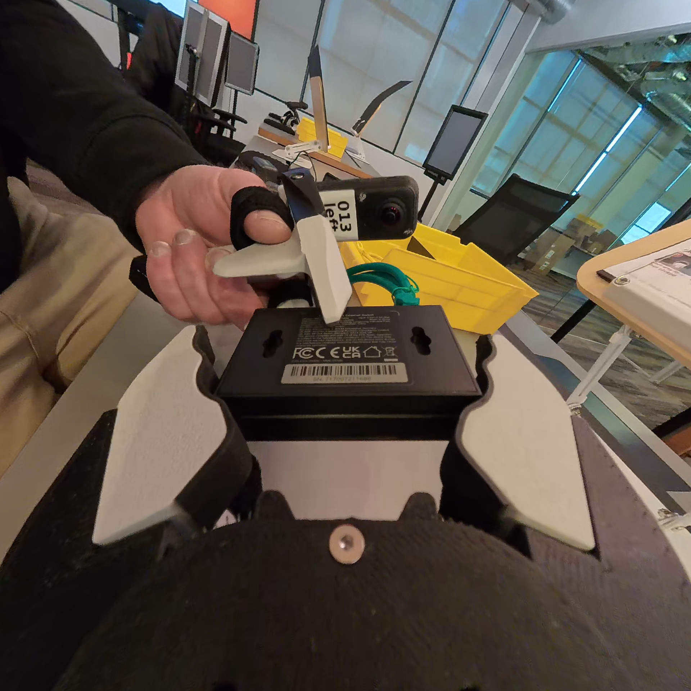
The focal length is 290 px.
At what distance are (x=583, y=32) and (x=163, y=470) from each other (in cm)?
518.5

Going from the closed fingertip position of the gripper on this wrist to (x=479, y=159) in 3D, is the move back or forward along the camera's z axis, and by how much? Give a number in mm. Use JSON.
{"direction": "forward", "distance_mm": 4259}

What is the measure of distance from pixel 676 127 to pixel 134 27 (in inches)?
280.02

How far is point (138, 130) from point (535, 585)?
30.4cm

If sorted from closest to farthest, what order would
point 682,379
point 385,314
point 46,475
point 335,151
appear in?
point 385,314, point 46,475, point 335,151, point 682,379

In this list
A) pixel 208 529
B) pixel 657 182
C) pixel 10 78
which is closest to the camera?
pixel 208 529

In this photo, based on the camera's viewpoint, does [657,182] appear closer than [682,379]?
No

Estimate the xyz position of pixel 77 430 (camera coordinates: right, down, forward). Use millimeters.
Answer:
(-163, 52, 176)

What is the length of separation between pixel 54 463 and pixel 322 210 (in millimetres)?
199

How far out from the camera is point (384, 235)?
9.32 inches

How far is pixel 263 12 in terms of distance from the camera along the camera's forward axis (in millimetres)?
3419

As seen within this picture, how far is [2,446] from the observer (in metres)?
0.190

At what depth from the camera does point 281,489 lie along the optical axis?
0.637 feet

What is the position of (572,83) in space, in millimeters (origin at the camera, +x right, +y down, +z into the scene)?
(3275, -3790, 4191)

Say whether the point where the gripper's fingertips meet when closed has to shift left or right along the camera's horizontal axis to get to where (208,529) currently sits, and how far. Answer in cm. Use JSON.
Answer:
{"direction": "left", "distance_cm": 3.1}

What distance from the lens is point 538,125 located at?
14.726ft

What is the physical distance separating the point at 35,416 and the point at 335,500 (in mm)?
234

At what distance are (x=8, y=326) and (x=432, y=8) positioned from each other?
218.49 inches

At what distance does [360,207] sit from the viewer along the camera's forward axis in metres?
0.224

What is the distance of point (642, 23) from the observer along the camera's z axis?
2600 mm

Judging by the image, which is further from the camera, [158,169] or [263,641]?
[158,169]

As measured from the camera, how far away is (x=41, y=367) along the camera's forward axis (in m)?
0.258

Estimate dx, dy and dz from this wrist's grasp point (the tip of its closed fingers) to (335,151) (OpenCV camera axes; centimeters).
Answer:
(-5.6, -111.8, 154.2)

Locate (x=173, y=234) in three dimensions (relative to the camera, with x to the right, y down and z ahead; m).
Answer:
(-0.113, -0.073, 0.190)

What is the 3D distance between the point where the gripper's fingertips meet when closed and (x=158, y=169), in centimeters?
18.5

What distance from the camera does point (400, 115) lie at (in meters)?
4.243

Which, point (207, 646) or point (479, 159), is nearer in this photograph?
point (207, 646)
